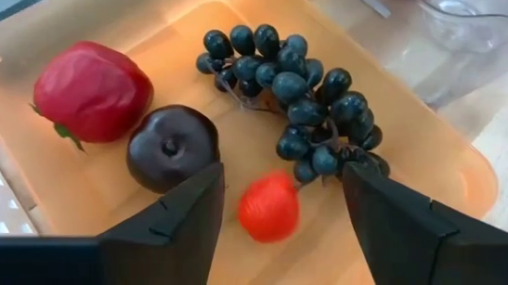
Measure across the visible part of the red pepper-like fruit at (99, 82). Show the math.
Real size ≈ 5.7 cm
Opposite edges: (68, 131), (119, 52)
Apparent size = √((119 − 68)² + (131 − 52)²) = 94 px
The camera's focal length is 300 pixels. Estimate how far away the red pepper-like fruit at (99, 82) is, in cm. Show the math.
Depth = focal length × real size ÷ apparent size = 300 × 5.7 ÷ 94 = 18.2 cm
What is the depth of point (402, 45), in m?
0.257
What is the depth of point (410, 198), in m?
0.076
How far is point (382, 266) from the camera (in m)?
0.080
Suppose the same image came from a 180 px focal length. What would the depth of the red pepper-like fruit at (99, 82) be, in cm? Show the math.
Depth = focal length × real size ÷ apparent size = 180 × 5.7 ÷ 94 = 10.9 cm
